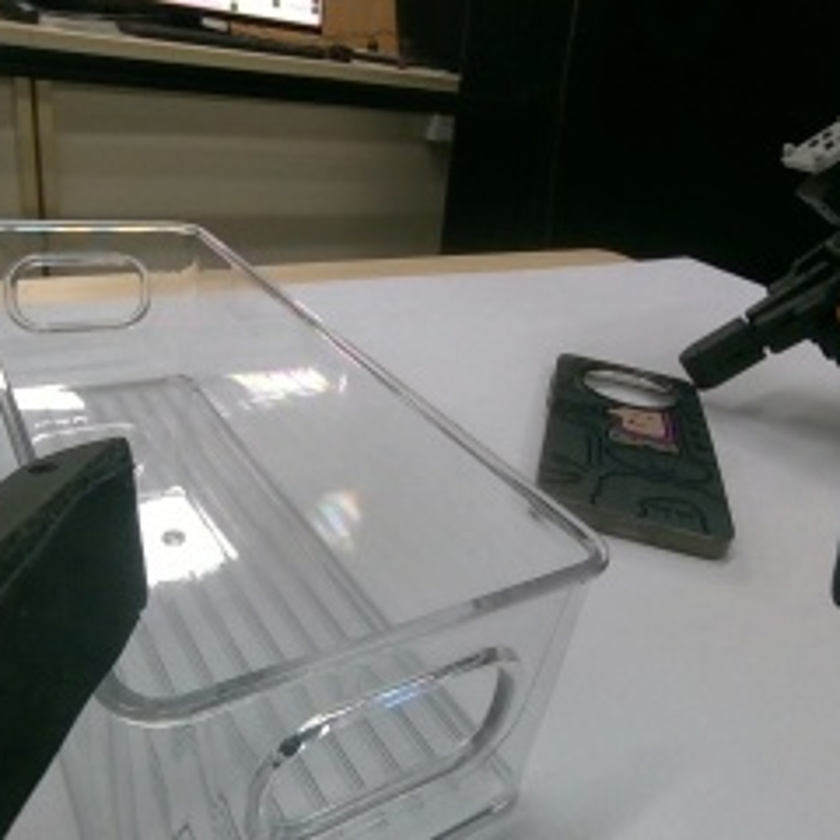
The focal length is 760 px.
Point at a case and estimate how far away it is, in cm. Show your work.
Position in the image: (642, 453)
Endpoints: (542, 431), (722, 476)
Span in the image = √((722 − 542)² + (476 − 431)²) = 186 px
Physical span ≈ 7.9 cm
Depth = focal length × physical span / span in the image = 760 × 7.9 / 186 = 32.3 cm
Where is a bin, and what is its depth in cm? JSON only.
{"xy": [250, 509], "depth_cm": 27.6}
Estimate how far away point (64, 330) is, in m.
0.32
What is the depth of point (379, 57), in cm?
209.8
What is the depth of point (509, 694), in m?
0.16
